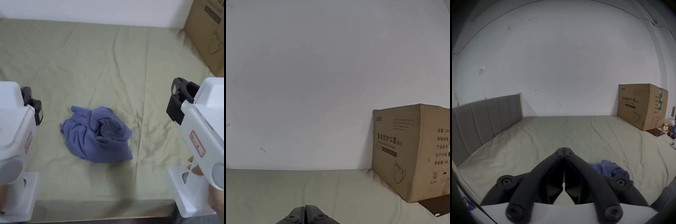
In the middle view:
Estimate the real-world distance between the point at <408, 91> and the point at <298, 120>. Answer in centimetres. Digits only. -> 102.0
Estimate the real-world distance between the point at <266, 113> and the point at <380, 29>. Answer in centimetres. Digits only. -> 129.4
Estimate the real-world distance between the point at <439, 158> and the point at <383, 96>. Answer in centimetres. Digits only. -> 72.5
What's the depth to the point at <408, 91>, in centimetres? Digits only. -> 132.4
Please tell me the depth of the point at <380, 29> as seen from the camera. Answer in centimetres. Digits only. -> 131.2
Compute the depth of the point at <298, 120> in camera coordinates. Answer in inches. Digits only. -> 45.1
